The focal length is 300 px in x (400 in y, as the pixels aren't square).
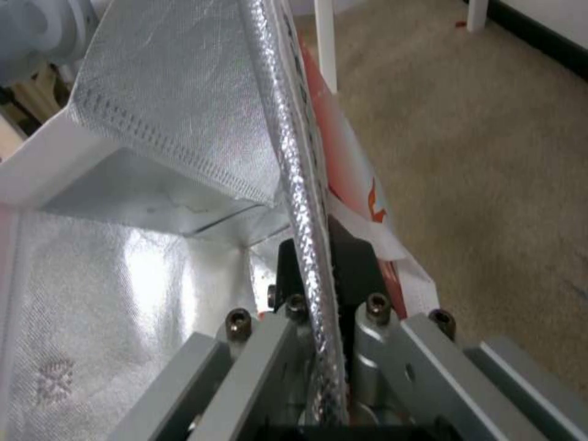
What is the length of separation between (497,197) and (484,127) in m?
0.186

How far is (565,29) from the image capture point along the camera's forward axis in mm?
777

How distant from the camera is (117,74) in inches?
5.20

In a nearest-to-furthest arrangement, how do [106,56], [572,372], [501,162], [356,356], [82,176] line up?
1. [356,356]
2. [106,56]
3. [82,176]
4. [572,372]
5. [501,162]

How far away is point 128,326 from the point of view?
21.3 centimetres

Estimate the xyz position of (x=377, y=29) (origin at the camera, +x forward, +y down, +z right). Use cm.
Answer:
(114.1, -55.5, 31.3)

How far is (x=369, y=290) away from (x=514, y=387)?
0.150ft

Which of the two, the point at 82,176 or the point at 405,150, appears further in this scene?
the point at 405,150

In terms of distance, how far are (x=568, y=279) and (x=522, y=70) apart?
20.35 inches

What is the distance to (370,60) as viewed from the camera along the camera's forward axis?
1.043 m

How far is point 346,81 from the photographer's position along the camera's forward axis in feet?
3.324

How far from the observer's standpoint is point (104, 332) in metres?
0.204

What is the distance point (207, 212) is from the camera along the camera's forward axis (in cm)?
22.2

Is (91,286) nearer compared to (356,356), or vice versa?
(356,356)

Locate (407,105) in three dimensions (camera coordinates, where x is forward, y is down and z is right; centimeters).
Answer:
(87.4, -25.5, 32.6)

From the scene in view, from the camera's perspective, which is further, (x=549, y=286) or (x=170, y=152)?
(x=549, y=286)

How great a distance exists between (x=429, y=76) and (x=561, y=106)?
0.329 m

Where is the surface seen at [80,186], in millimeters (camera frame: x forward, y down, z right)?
(177, -16, -130)

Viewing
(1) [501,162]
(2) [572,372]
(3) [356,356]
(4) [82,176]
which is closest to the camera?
(3) [356,356]

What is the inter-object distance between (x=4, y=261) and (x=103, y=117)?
0.105 m

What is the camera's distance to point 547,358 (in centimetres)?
47.3

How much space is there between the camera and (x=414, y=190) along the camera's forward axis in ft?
2.314

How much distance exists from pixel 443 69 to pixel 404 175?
1.216 feet
